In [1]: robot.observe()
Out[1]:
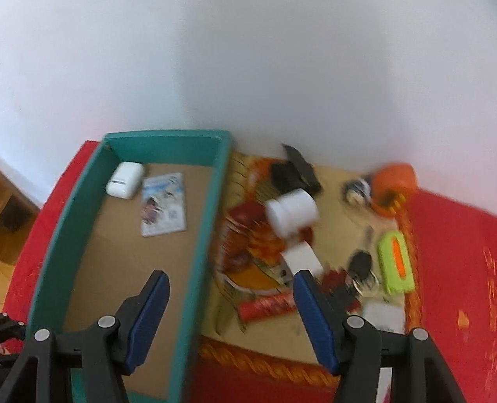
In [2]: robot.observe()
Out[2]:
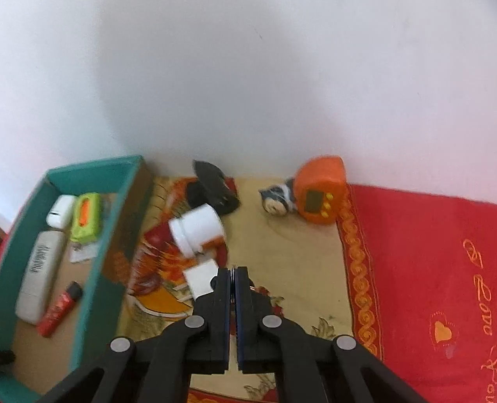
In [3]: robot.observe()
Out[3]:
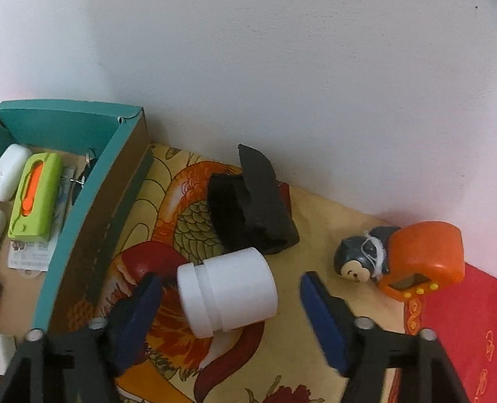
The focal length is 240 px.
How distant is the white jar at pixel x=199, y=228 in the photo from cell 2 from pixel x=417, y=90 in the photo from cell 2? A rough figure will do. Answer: About 259 millimeters, straight-line.
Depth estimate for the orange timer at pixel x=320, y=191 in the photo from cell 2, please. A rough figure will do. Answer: The camera is 213 millimeters from the orange timer at pixel x=320, y=191 in the photo from cell 2.
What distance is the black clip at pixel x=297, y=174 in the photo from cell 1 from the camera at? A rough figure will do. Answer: 277 millimeters from the camera.
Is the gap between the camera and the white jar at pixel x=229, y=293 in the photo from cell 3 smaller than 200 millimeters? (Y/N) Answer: Y
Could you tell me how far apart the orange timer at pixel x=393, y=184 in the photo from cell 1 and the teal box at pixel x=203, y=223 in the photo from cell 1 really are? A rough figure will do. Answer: Roughly 199 millimeters in a straight line.
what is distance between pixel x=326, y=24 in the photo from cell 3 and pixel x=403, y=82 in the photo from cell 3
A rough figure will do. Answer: They're about 47 millimeters apart.
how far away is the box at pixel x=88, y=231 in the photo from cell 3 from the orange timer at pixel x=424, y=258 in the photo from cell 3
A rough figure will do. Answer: Roughly 180 millimeters.
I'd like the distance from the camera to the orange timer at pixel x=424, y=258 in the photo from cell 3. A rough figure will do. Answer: It's roughly 108 millimeters from the lens.
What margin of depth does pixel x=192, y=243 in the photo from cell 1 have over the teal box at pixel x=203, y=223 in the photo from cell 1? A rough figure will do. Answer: Pixel x=192, y=243 in the photo from cell 1 is 44 millimeters farther back.
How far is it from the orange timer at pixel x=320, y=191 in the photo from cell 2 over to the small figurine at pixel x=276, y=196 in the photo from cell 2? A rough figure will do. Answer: Around 45 millimeters, point to point.
